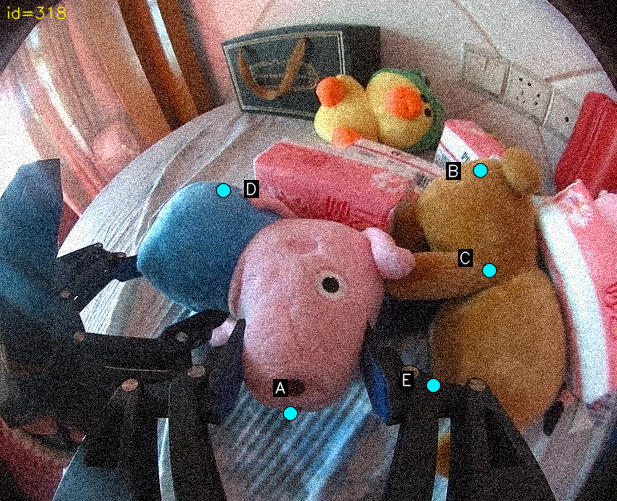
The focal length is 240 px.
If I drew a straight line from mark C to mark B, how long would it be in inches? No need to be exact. 2 inches
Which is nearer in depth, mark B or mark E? mark E
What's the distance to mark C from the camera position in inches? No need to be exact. 4 inches
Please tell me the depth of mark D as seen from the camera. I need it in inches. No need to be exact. 5 inches
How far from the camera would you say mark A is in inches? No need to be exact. 6 inches
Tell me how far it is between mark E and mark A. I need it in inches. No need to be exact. 5 inches
